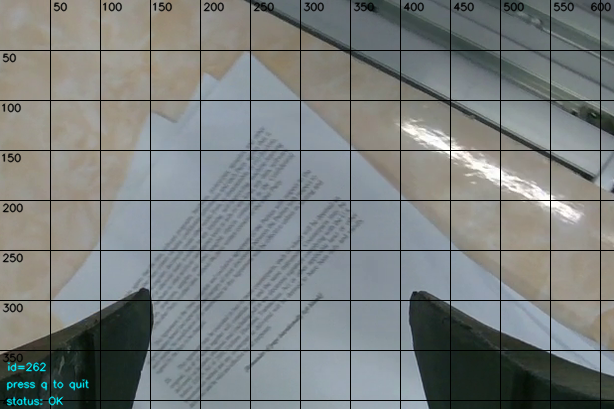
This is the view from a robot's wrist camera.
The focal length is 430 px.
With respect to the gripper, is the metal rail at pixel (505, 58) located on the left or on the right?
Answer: Should be right.
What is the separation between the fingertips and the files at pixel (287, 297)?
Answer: About 104 mm from the files at pixel (287, 297).
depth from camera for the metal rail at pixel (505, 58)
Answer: Roughly 223 mm.
